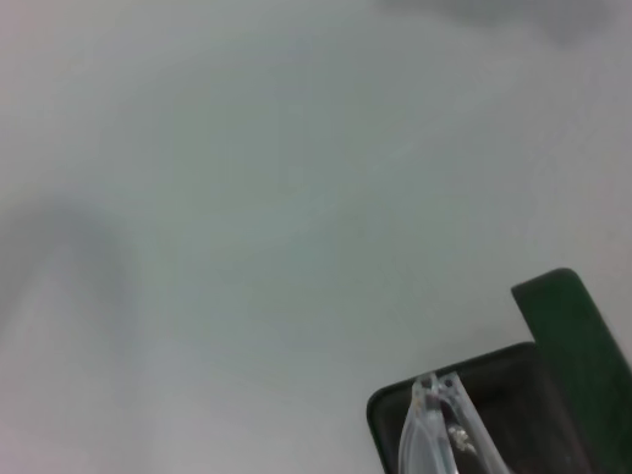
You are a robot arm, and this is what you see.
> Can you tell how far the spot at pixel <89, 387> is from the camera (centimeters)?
26.4 centimeters
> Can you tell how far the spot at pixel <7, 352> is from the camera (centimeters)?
27.4 centimeters
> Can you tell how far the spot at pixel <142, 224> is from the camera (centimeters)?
29.1 centimeters
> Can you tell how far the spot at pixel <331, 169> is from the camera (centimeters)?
29.2 centimeters
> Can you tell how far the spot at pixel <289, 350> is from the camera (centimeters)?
26.2 centimeters
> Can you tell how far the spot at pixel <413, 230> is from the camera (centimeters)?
27.6 centimeters
